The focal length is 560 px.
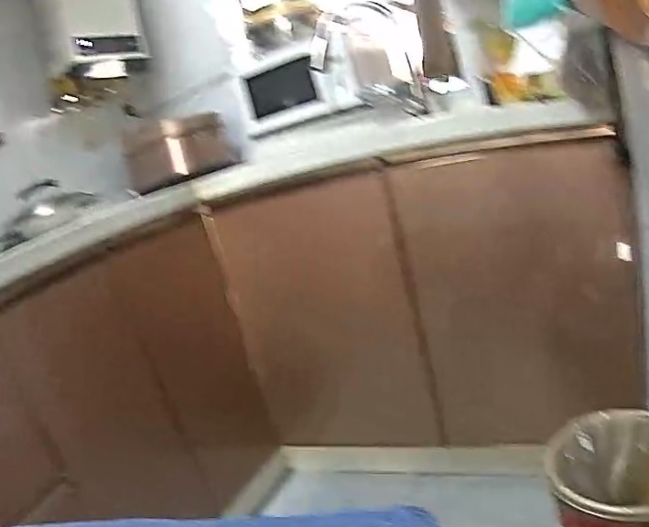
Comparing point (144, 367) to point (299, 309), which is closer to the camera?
point (144, 367)

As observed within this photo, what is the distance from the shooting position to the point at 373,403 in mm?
1282

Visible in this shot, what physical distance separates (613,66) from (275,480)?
48.34 inches

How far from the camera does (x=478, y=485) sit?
3.904 ft

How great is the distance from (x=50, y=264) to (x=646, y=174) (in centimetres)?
97.0

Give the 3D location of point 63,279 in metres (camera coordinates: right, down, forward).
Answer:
(-0.467, 0.004, 0.949)

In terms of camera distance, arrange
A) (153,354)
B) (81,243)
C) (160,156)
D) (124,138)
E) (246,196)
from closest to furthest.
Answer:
(81,243) < (153,354) < (246,196) < (160,156) < (124,138)

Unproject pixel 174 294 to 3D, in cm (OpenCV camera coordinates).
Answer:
(-32.2, 5.6, 119.7)

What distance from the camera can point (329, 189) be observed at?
1172mm

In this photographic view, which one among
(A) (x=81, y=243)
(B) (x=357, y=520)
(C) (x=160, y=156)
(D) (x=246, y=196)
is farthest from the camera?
(C) (x=160, y=156)

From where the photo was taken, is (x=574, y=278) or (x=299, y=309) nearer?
(x=574, y=278)

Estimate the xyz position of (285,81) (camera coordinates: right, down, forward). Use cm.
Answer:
(-12.7, -57.9, 171.8)

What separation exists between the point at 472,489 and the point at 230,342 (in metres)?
0.67

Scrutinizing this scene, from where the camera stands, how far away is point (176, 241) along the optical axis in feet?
4.04

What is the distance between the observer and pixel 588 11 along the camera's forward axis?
65.8cm

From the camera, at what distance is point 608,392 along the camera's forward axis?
3.408 ft

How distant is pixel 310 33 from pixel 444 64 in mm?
442

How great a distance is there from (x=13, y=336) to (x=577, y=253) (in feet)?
3.29

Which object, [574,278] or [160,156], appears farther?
[160,156]

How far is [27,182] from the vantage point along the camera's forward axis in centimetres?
150.1

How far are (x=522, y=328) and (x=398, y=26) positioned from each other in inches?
37.51

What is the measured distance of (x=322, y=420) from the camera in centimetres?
135.9

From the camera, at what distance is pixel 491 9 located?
4.677ft
